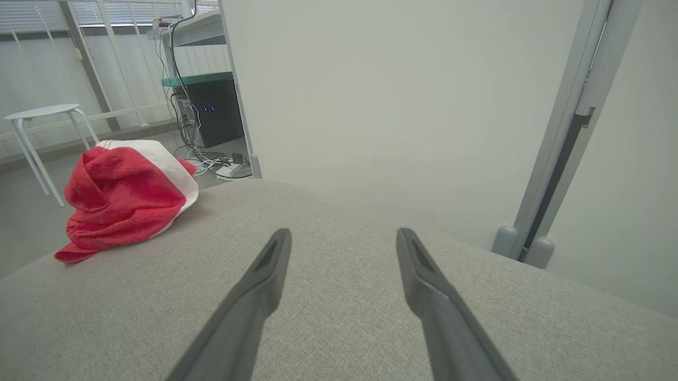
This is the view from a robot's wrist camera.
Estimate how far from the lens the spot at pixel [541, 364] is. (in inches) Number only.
7.8
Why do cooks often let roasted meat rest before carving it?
So it keeps more of its juices.
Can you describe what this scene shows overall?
Two dark gripper fingers reach over a light grey, fabric-like surface, with a crumpled red and white cloth item lying at the left. Pale panels stand behind the surface. In the left background there is a white stool, a black box-like object and a tangle of cables.
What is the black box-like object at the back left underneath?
A desk or table.
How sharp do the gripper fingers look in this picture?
They look somewhat soft and blurry.
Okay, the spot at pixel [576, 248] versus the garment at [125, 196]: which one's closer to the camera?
garment at [125, 196]
